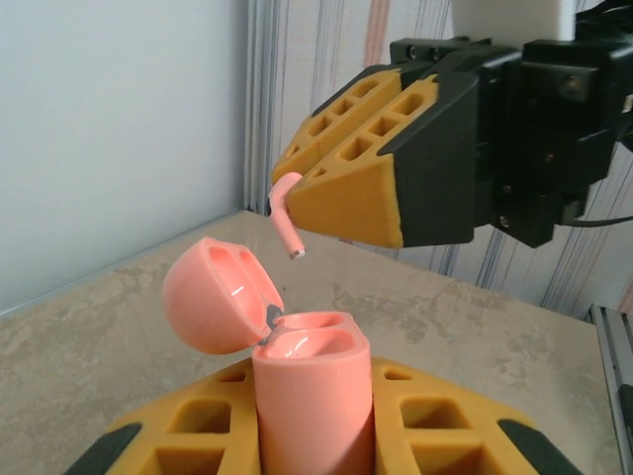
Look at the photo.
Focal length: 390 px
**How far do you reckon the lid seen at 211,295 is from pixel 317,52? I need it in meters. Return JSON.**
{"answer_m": 0.799}

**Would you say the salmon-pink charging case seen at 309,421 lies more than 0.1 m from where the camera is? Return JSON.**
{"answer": false}

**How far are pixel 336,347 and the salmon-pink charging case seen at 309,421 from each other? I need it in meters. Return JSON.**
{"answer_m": 0.015}

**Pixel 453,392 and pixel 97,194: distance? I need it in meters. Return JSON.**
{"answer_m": 0.729}

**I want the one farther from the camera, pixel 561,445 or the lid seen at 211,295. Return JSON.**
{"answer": "pixel 561,445"}

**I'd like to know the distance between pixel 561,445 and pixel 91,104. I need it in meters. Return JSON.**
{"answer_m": 0.781}

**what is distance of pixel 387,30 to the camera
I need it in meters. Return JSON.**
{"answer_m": 0.692}

